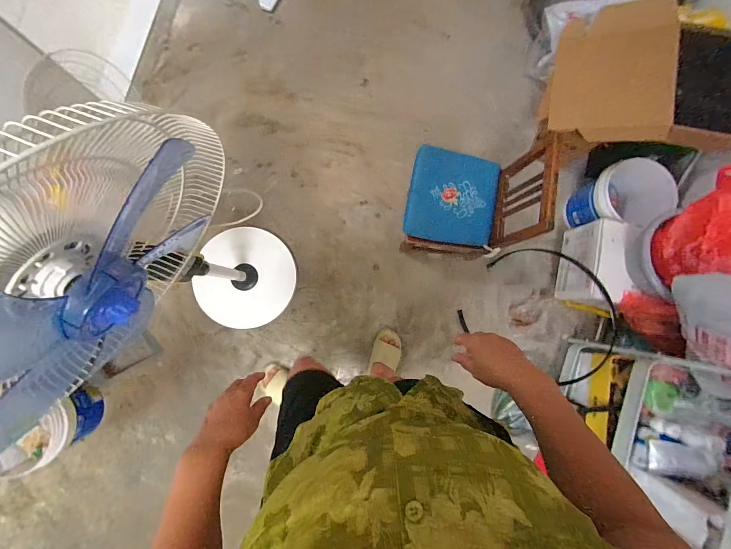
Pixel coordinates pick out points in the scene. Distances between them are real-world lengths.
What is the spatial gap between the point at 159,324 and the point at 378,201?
958 millimetres

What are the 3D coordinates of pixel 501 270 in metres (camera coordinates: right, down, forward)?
(0.541, -0.016, 1.293)

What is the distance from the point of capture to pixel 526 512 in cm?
22.2

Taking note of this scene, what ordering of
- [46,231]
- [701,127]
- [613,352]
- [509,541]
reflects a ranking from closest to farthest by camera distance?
1. [509,541]
2. [46,231]
3. [613,352]
4. [701,127]

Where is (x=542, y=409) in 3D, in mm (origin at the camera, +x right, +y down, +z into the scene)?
(223, 169, 409)

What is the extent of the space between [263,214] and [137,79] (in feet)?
2.33

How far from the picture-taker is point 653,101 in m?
1.03

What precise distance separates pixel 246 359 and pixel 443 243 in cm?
85.4

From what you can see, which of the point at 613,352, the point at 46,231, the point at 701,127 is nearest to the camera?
the point at 46,231

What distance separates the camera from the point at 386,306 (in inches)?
50.45

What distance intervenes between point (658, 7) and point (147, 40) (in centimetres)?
180.8

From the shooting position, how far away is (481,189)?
3.427ft

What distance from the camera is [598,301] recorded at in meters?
1.04

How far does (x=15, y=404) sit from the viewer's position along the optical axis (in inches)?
12.39

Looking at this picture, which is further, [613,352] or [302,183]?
[302,183]

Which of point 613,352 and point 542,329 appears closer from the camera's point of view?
point 613,352

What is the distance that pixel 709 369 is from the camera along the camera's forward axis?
0.80 metres

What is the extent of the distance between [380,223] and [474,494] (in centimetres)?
114.3

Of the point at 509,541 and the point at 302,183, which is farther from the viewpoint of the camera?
the point at 302,183

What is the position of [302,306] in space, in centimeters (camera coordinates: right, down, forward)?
(-24.6, 12.5, 127.5)

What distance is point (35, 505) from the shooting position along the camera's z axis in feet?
3.65

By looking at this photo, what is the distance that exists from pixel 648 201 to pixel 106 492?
2192 millimetres

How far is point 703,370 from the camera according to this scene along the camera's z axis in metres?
0.82
